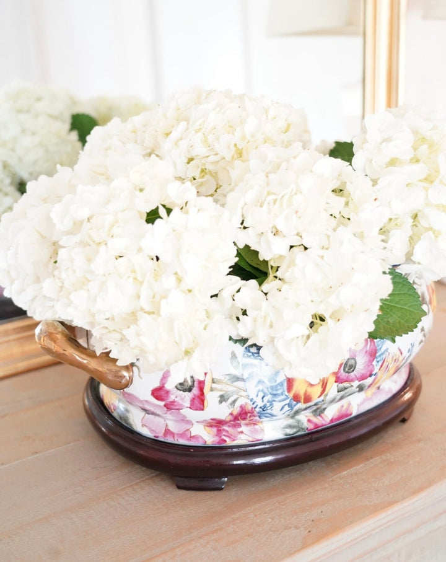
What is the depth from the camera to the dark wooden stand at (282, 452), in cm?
59.9
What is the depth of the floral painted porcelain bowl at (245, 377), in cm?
58.0
